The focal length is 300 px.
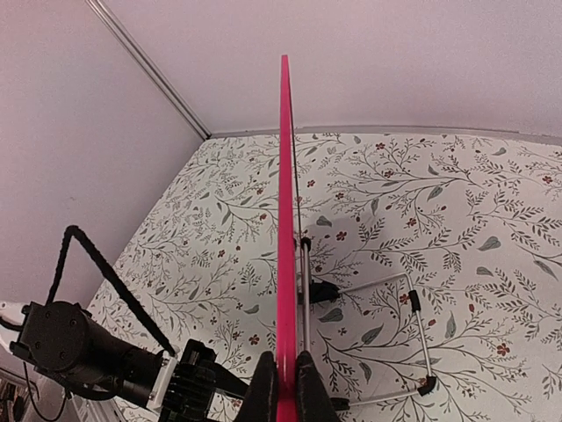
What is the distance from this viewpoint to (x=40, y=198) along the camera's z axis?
24.54 inches

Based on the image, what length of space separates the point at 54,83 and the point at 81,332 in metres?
0.77

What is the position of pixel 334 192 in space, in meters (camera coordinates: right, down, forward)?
(0.088, -0.029, 0.505)

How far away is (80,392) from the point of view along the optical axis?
18.0cm

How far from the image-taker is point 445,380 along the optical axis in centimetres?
25.1

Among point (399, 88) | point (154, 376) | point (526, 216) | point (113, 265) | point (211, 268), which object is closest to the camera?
point (154, 376)

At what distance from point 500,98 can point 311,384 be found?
1.637ft

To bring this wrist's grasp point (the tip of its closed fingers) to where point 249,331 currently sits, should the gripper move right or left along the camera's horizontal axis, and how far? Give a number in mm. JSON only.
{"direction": "left", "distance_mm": 50}

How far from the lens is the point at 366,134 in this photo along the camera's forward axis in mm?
557

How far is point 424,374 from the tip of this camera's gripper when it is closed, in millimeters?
265

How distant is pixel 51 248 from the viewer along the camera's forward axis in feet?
2.16

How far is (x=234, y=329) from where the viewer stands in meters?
0.43

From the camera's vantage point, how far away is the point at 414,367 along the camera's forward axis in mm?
278

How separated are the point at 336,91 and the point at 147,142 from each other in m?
0.60

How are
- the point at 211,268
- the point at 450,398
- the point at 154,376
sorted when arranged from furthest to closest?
the point at 211,268
the point at 450,398
the point at 154,376

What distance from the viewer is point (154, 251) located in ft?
2.23

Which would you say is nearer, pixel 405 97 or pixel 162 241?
pixel 405 97

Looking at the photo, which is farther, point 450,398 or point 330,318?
point 330,318

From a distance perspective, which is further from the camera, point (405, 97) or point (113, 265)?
point (113, 265)

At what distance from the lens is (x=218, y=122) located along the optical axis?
2.896 ft

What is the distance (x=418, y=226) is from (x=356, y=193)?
0.12 meters

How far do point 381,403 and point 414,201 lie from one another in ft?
0.91

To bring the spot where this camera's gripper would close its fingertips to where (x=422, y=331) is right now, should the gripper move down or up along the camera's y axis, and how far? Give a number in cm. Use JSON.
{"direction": "down", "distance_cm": 8.6}

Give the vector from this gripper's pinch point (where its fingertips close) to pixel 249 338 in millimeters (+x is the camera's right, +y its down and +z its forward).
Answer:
(-49, 136, 314)

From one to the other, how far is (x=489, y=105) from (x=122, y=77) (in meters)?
0.91

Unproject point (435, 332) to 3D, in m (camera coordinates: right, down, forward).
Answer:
(0.174, 0.139, 0.289)

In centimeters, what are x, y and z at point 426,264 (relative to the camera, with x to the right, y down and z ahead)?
(18.3, 6.9, 34.7)
